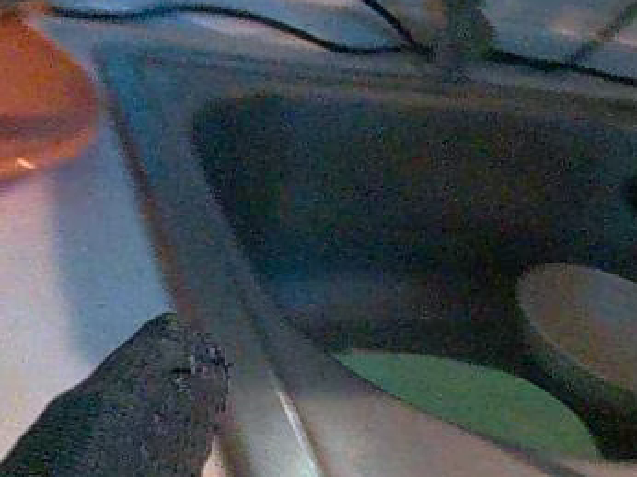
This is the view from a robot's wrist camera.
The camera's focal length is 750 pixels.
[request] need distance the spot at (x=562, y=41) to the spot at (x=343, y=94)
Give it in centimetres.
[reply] 26.6 cm.
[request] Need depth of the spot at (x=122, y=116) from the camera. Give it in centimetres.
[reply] 38.4 cm.
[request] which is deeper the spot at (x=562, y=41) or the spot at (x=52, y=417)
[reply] The spot at (x=562, y=41).
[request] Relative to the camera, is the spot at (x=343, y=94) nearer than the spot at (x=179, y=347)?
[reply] No.
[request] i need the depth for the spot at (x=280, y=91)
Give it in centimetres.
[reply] 49.4 cm.
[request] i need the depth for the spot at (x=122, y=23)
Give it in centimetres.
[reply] 52.0 cm.
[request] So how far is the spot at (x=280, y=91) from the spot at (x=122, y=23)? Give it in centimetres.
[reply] 11.7 cm.
